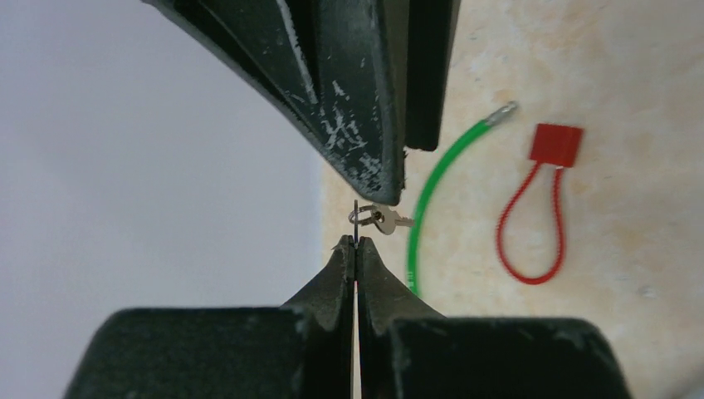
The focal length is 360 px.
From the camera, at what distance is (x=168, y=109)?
60.8cm

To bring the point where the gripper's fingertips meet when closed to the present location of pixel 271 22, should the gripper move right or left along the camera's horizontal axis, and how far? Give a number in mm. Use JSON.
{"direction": "left", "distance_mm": 20}

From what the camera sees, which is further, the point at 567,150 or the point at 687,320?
the point at 567,150

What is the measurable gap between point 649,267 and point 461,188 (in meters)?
0.178

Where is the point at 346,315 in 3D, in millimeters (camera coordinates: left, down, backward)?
(2, 23, -72)

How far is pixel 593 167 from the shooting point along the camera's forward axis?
26.7 cm

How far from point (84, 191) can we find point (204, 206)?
0.579 ft

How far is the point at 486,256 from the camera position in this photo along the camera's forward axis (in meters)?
0.352

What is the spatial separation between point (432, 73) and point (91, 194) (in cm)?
62.3

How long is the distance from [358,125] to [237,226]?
0.618 meters

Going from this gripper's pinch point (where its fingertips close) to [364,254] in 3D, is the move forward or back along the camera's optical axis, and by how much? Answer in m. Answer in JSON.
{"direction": "back", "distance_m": 0.029}

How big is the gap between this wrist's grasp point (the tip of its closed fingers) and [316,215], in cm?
57.8

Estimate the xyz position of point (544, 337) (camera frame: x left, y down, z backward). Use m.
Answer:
(-0.017, 0.012, -0.032)

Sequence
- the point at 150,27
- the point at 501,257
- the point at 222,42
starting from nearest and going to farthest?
the point at 222,42, the point at 501,257, the point at 150,27

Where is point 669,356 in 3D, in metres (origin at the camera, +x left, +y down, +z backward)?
(-0.199, 0.100, -0.227)

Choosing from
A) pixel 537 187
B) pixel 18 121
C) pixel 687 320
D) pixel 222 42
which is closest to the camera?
pixel 222 42

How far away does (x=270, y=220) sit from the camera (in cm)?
69.2

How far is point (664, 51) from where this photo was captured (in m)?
0.230

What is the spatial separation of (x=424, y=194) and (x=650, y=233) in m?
0.224

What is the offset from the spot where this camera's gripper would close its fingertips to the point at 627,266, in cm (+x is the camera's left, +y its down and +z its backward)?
(-18.8, 2.7, -9.8)

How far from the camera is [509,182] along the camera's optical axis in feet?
1.087

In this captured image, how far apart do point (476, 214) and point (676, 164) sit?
0.167 meters

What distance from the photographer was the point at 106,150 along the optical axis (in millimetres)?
566

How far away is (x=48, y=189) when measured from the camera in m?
0.532

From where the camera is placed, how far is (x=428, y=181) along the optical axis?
419mm

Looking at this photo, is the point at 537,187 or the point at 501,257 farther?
the point at 501,257

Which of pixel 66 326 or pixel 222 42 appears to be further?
pixel 66 326
